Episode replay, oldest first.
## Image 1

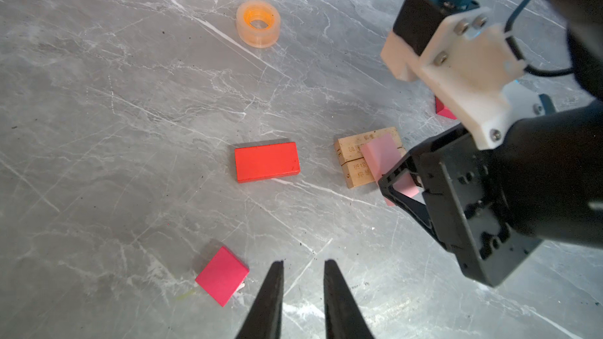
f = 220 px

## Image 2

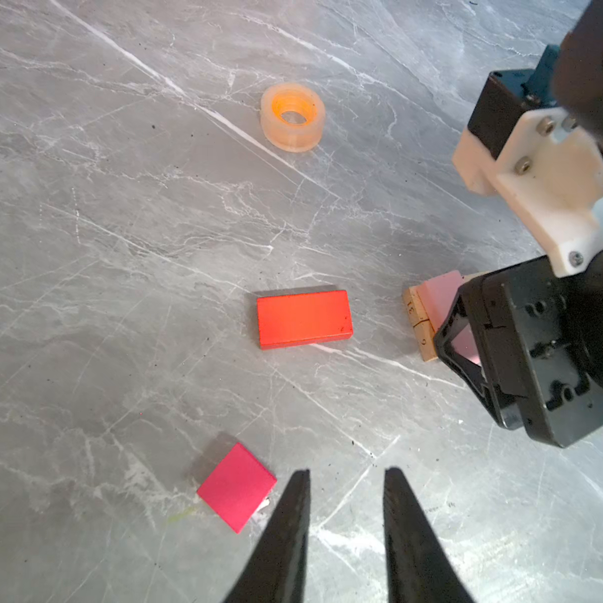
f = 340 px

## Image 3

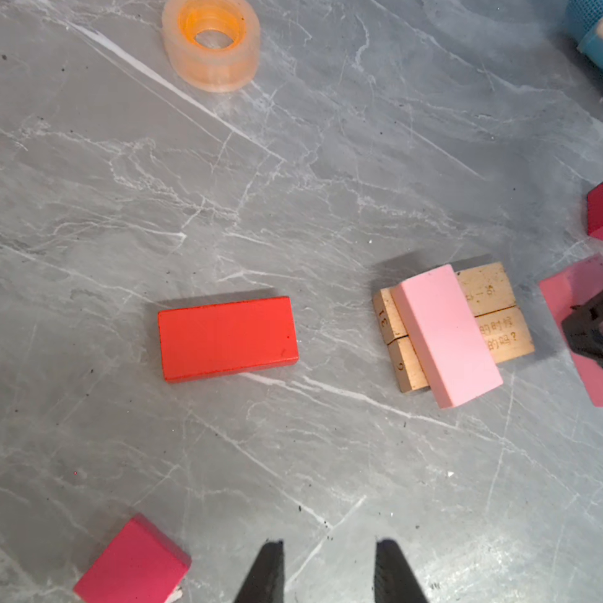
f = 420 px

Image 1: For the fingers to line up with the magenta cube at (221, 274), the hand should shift 0.06 meters left.
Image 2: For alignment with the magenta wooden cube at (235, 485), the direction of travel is left.
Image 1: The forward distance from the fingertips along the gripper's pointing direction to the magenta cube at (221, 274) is 0.06 meters.
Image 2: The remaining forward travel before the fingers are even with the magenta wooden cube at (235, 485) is 0.06 meters.
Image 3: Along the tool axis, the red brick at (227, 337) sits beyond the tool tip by 0.11 meters.
